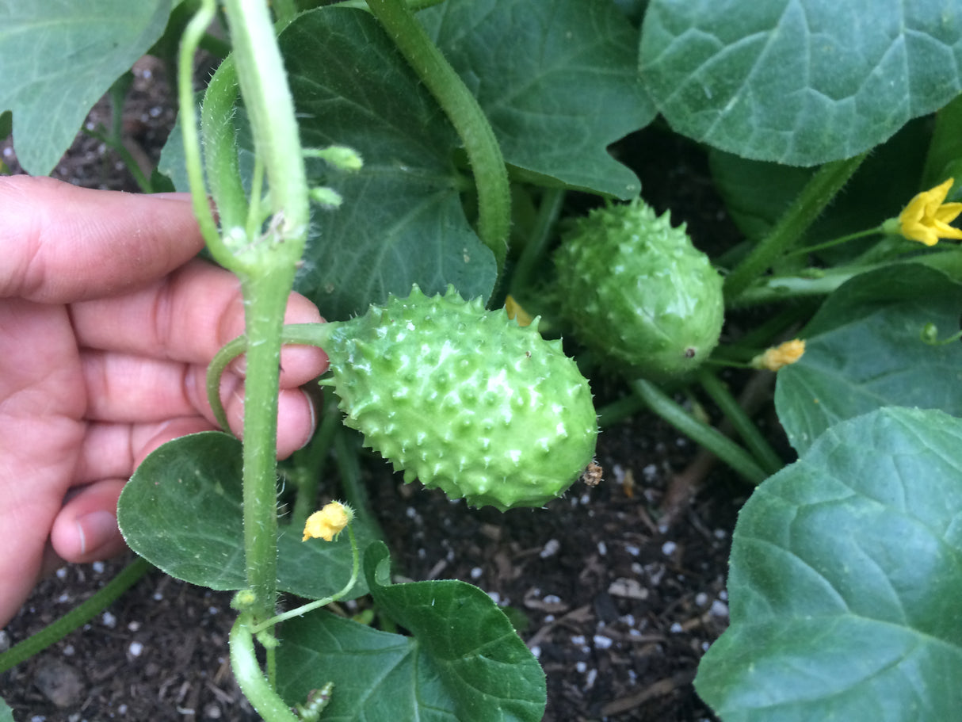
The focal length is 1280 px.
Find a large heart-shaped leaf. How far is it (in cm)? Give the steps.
Location: (392, 175)
Opposite edges: (332, 8), (410, 288)
Span in pixels = √((410 − 332)² + (288 − 8)²) = 291 px
True span ≈ 5.8 cm
Depth = focal length × true span / span in pixels = 1280 × 5.8 / 291 = 25.5 cm
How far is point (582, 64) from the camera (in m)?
0.26
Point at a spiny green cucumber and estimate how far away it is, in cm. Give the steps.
Location: (456, 395)
Opposite edges: (234, 341), (592, 448)
Span in pixels = √((592 − 234)² + (448 − 341)²) = 374 px
True span ≈ 6.2 cm
Depth = focal length × true span / span in pixels = 1280 × 6.2 / 374 = 21.2 cm
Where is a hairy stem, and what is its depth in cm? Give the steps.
Location: (792, 224)
Opposite edges: (727, 301), (863, 153)
Span in pixels = √((863 − 727)² + (301 − 153)²) = 201 px
True span ≈ 4.2 cm
Depth = focal length × true span / span in pixels = 1280 × 4.2 / 201 = 26.7 cm
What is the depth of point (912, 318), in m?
0.27
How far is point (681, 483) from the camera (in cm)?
29.8
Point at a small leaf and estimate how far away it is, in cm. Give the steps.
Location: (211, 521)
Opposite edges: (129, 481), (364, 591)
Span in pixels = √((364 − 129)² + (591 − 481)²) = 259 px
True span ≈ 4.8 cm
Depth = focal length × true span / span in pixels = 1280 × 4.8 / 259 = 23.7 cm
